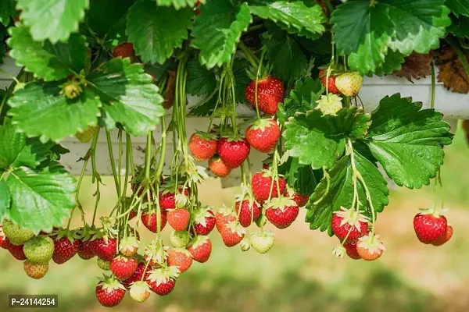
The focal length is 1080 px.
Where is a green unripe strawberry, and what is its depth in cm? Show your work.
Location: (39, 249)
Endpoints: (24, 253), (53, 246)
Apparent span = sqrt((53 - 24)**2 + (253 - 246)**2) = 30 px
Real span ~ 2.5 cm
Distance from the camera = focal length * real span / apparent span = 1080 * 2.5 / 30 = 90.0 cm
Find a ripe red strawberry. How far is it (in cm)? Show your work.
Location: (266, 94)
Endpoints: (245, 94), (284, 93)
Apparent span = sqrt((284 - 245)**2 + (94 - 93)**2) = 39 px
Real span ~ 3.4 cm
Distance from the camera = focal length * real span / apparent span = 1080 * 3.4 / 39 = 94.2 cm
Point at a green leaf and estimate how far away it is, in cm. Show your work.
Location: (408, 140)
Endpoints: (388, 97), (427, 184)
Apparent span = sqrt((427 - 388)**2 + (184 - 97)**2) = 95 px
Real span ~ 8.1 cm
Distance from the camera = focal length * real span / apparent span = 1080 * 8.1 / 95 = 92.1 cm
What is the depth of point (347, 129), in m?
0.891
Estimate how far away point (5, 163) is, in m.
0.870
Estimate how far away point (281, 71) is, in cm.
93.0
